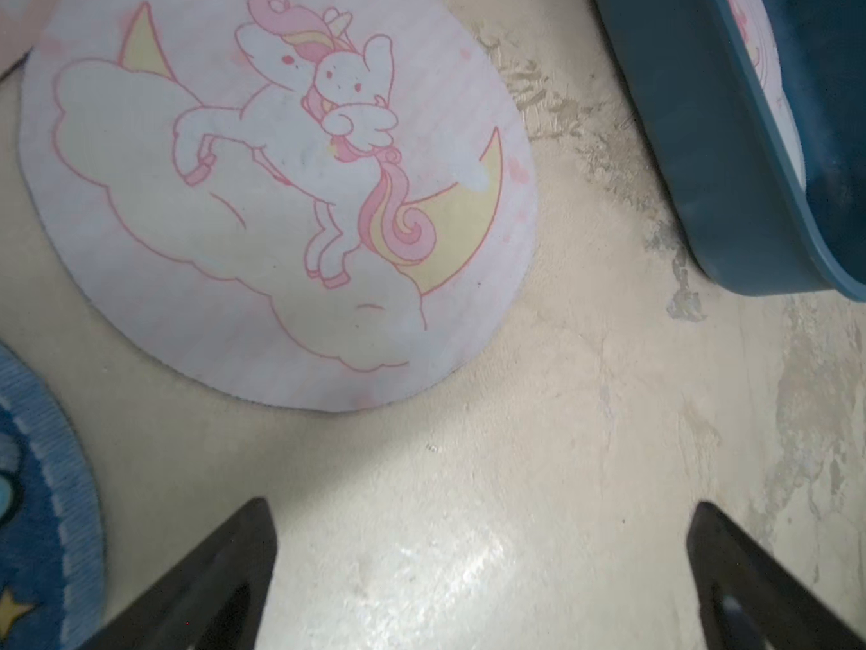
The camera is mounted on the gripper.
Straight-line range from the fingertips to the blue coaster at x=0, y=570: 0.119 m.
Along the tool axis, the pink unicorn coaster at x=275, y=144 sits beyond the tool tip by 0.093 m.
Measured left/right from the fingertips, the pink unicorn coaster at x=275, y=144 sits 0.077 m to the left.
On the wrist cam picture, the pink unicorn coaster at x=275, y=144 is away from where the fingers aim, vertically, by 0.059 m up.
